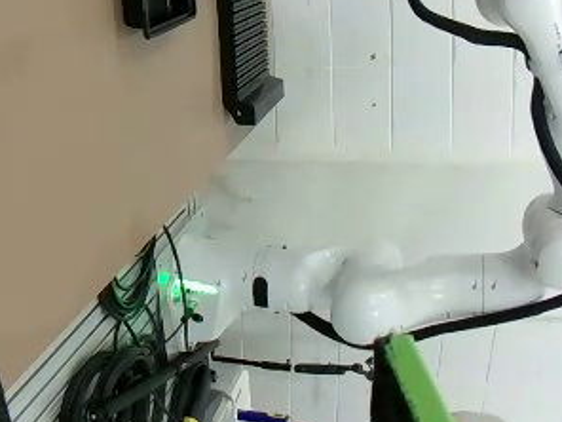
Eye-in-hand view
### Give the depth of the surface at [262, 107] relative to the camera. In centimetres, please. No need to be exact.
103 centimetres.

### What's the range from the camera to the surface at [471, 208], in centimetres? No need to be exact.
214 centimetres.

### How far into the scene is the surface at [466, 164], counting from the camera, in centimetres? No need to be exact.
211 centimetres.

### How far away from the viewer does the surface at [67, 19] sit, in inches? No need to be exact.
22 inches.

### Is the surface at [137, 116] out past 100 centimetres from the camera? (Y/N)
N.

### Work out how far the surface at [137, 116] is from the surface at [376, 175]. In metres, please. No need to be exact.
1.57 metres.

